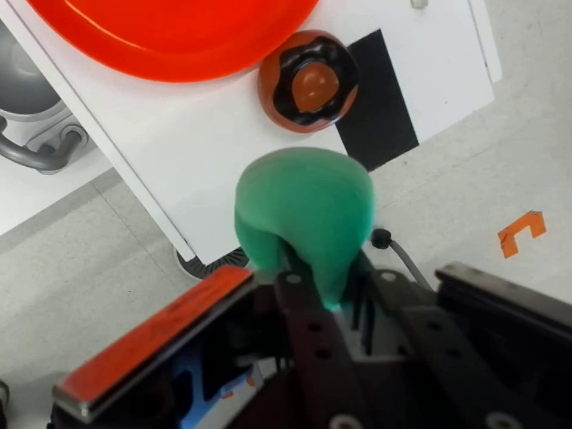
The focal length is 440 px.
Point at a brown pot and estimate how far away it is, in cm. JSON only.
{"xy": [307, 72], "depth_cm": 25.5}
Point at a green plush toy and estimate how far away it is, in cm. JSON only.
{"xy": [305, 186], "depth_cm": 15.2}
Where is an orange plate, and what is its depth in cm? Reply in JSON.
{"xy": [170, 40], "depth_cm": 25.6}
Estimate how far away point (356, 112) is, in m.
0.29
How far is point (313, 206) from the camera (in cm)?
14.9
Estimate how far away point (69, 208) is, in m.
1.13
